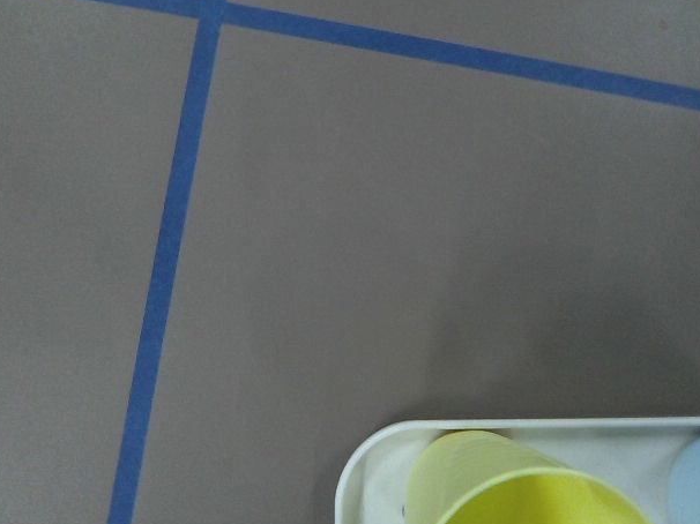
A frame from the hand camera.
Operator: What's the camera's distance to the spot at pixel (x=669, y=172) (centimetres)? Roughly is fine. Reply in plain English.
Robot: Along the camera's viewing axis, the spot at pixel (x=669, y=172) is 24 cm out.
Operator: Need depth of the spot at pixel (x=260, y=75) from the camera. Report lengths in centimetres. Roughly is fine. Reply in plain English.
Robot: The spot at pixel (x=260, y=75) sits 24 cm from the camera.
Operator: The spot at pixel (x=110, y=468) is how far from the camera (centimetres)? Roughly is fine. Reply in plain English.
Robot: The estimated depth of the spot at pixel (x=110, y=468) from the camera is 23 cm.
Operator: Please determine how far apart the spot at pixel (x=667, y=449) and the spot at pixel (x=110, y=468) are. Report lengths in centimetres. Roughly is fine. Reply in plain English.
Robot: The straight-line distance between the spot at pixel (x=667, y=449) and the spot at pixel (x=110, y=468) is 24 cm.
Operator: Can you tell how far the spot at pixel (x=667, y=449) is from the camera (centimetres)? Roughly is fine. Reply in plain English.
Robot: The estimated depth of the spot at pixel (x=667, y=449) from the camera is 24 cm.
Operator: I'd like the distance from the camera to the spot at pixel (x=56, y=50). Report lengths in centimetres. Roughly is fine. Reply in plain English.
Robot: From the lens, the spot at pixel (x=56, y=50) is about 24 cm away.
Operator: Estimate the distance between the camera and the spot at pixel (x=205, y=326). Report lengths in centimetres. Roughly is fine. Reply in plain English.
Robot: The distance between the lens and the spot at pixel (x=205, y=326) is 23 cm.
